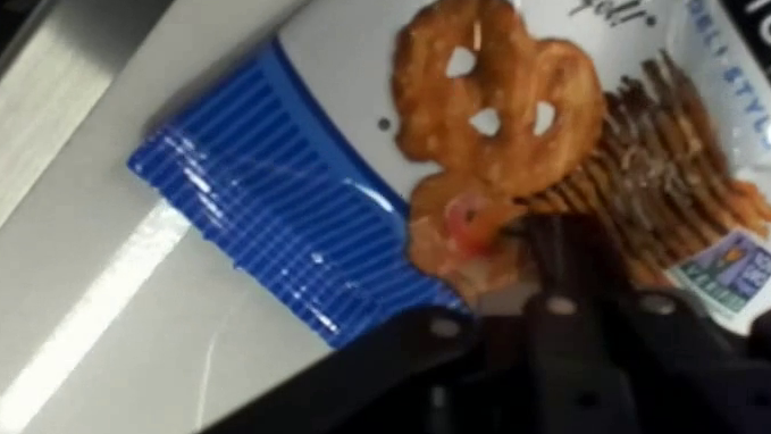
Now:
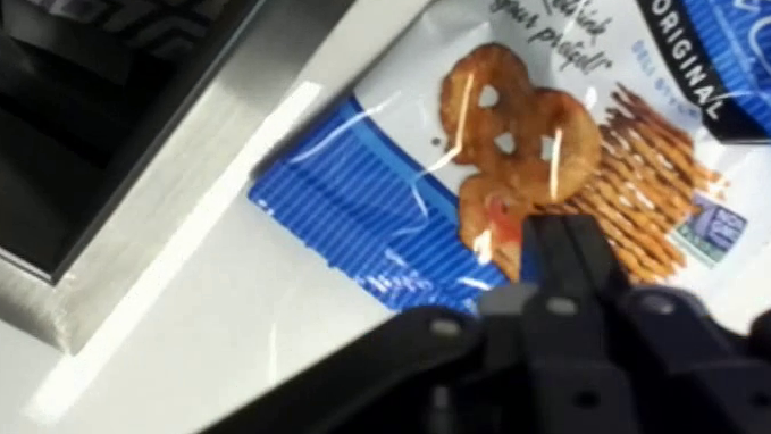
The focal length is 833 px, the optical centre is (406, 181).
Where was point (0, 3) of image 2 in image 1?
out of view
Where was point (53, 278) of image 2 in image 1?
out of view
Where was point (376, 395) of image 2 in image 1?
on the gripper
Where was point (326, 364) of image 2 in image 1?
on the gripper
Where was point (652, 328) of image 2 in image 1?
on the gripper
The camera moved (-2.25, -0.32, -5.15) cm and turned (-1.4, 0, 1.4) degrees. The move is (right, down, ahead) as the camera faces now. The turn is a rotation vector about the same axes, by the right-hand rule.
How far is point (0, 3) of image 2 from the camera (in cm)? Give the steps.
Match in image 1: out of view, so can't triangulate
Depth ≈ 37.7 cm
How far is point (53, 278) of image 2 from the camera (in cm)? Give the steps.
Match in image 1: out of view, so can't triangulate
Depth ≈ 22.0 cm
